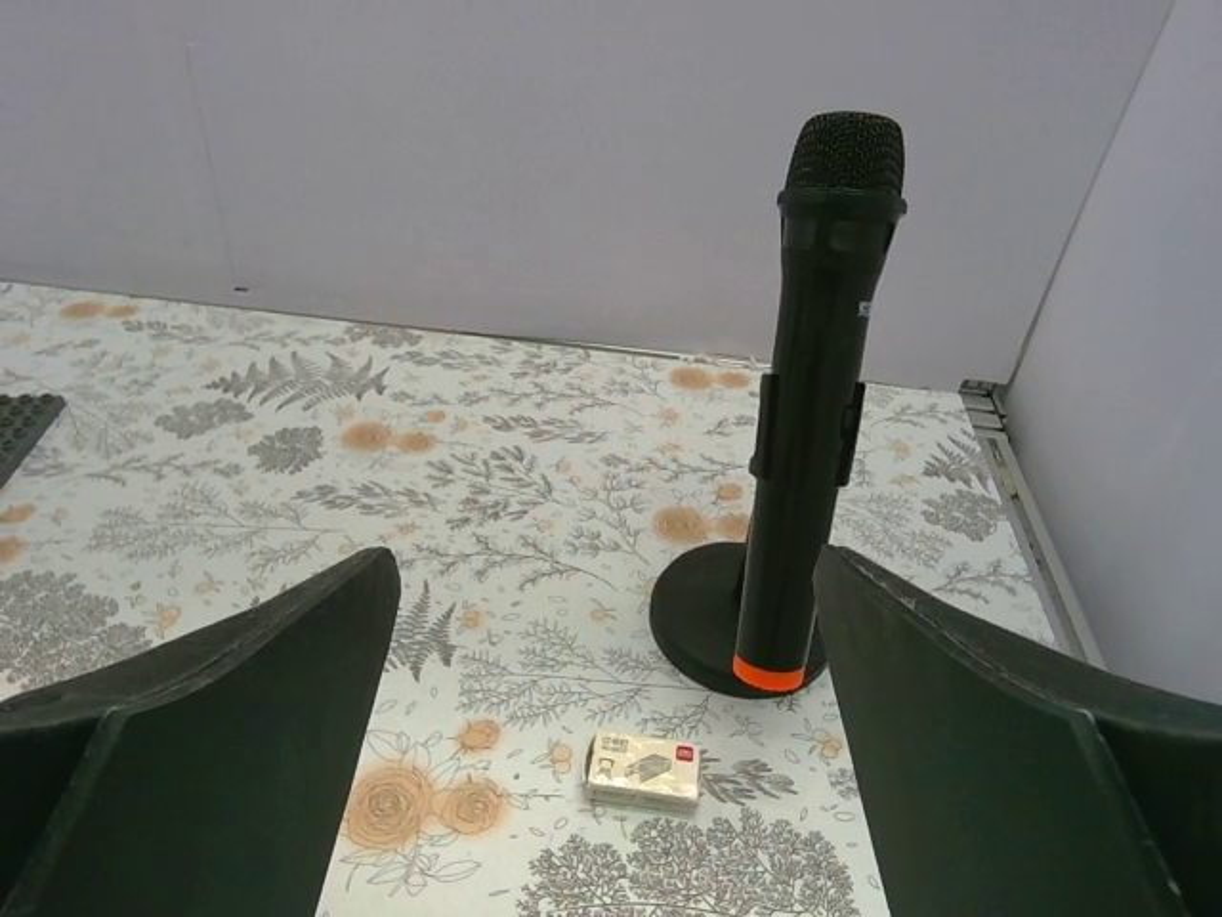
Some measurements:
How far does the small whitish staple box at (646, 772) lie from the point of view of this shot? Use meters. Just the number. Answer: 0.369
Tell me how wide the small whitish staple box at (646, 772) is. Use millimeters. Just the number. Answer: 31
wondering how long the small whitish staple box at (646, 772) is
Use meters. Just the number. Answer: 0.055
